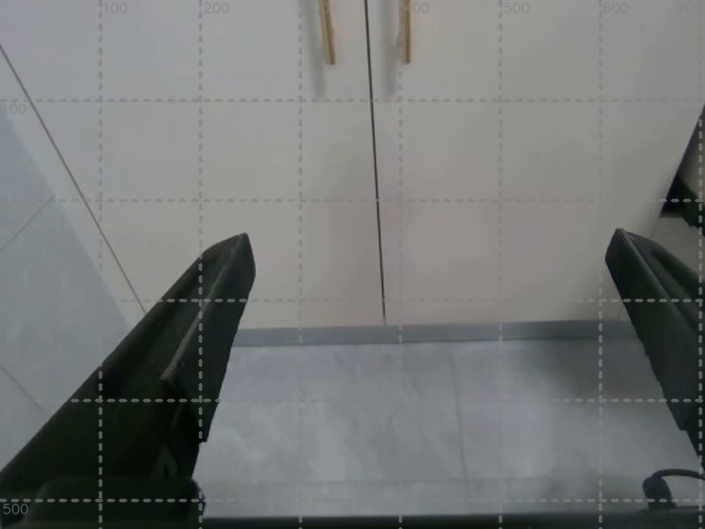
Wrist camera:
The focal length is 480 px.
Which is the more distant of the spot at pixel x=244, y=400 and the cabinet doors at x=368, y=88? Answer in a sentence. When the spot at pixel x=244, y=400 and the cabinet doors at x=368, y=88 are compared by camera distance, the farther is the spot at pixel x=244, y=400.
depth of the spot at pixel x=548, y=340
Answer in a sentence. As far as I can tell, the spot at pixel x=548, y=340 is 92 centimeters from the camera.
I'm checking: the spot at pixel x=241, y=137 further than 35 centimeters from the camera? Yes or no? Yes.
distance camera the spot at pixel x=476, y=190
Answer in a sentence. Looking through the camera, the spot at pixel x=476, y=190 is about 65 centimeters away.
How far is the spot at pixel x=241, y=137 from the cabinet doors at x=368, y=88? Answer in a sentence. From the spot at pixel x=241, y=137 to the cabinet doors at x=368, y=88 it is 17 centimeters.
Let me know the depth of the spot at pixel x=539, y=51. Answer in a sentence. The distance from the camera to the spot at pixel x=539, y=51 is 53 centimeters.
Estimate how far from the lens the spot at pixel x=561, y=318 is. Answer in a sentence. The spot at pixel x=561, y=318 sits 82 centimeters from the camera.
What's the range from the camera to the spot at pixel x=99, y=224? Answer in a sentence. Along the camera's viewing axis, the spot at pixel x=99, y=224 is 72 centimeters out.
